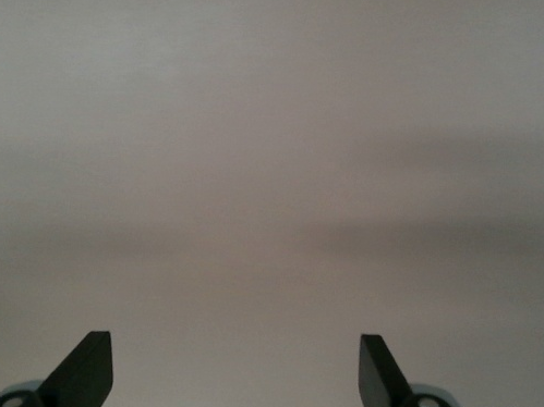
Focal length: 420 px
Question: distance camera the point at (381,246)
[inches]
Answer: 17.1in

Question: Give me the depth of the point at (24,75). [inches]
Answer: 16.7in

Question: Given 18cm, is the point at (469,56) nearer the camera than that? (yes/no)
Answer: no

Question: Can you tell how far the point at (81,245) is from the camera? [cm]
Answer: 47.3cm

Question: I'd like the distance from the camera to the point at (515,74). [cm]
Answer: 37.3cm

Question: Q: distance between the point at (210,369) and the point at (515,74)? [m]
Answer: 0.443m

